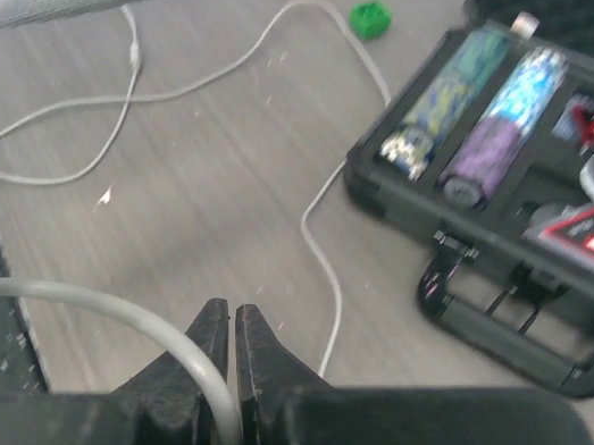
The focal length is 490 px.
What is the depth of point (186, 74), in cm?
51.8
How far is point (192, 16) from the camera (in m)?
0.57
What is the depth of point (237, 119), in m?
0.48
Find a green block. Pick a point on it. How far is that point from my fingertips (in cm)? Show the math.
Where the fingertips would meet: at (229, 314), depth ≈ 14.9 cm
Green block: at (370, 18), depth ≈ 51.9 cm
Ahead = object depth - fingertip depth = 51.9 - 14.9 = 37.0 cm
Right of the fingertips ≈ 14.3 cm
Down from the fingertips ≈ -26.9 cm
Total distance = sqrt(ahead^2 + right^2 + down^2) = sqrt(37.0^2 + 14.3^2 + (-26.9)^2) = 47.9 cm
